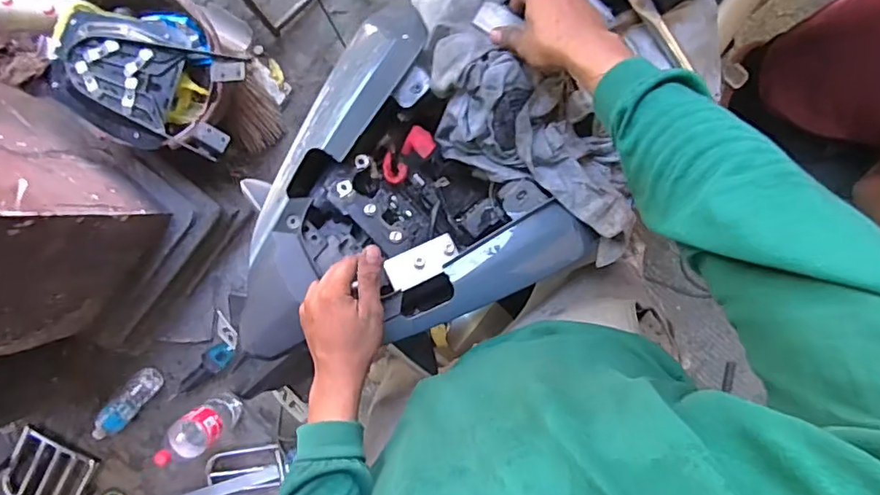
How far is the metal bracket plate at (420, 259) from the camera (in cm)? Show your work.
Edge pixels: (387, 279), (456, 248)
Physical span: about 8.7 cm
Span in pixels = sqrt((456 - 387)^2 + (279 - 248)^2) = 76 px
Focal length: about 530 px
Distance = focal length * physical span / span in pixels = 530 * 8.7 / 76 = 60.7 cm
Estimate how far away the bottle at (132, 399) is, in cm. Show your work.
Edge pixels: (159, 371), (93, 438)
Physical span: about 27.8 cm
Span in pixels = sqrt((159 - 93)^2 + (438 - 371)^2) = 94 px
Distance = focal length * physical span / span in pixels = 530 * 27.8 / 94 = 156.7 cm
